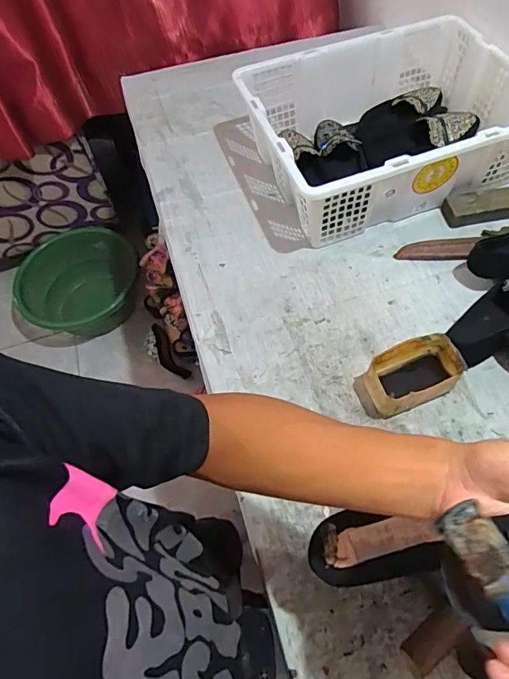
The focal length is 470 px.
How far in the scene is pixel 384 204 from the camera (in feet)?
2.550

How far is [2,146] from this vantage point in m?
1.335

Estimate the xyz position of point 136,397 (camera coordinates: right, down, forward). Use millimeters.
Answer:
(-87, 42, 362)

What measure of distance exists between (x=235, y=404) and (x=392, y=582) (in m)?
0.334

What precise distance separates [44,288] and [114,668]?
5.725 ft

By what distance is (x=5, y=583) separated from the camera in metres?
0.232

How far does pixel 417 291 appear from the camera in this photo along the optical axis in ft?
2.468

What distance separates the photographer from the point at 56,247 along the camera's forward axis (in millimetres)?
1750

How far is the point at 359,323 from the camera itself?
734 mm

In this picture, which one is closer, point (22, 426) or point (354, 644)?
point (22, 426)

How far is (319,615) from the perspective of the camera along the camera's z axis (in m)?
0.557

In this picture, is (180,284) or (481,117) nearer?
(180,284)

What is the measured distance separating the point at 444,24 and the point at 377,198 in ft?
1.449

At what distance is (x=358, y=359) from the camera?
70.5 cm

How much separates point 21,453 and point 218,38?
135.4 centimetres

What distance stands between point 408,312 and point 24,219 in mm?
1389

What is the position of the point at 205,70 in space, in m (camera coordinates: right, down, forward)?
(-0.119, -0.659, 1.107)

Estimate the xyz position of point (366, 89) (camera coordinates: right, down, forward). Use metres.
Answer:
(0.240, -0.535, 0.943)

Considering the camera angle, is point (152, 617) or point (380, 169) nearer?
point (152, 617)

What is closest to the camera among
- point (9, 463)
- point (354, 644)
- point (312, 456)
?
point (9, 463)

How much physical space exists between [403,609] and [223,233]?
2.053 feet

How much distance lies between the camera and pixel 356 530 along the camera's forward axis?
44.7 centimetres

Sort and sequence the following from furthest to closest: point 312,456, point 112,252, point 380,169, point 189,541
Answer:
1. point 112,252
2. point 380,169
3. point 189,541
4. point 312,456
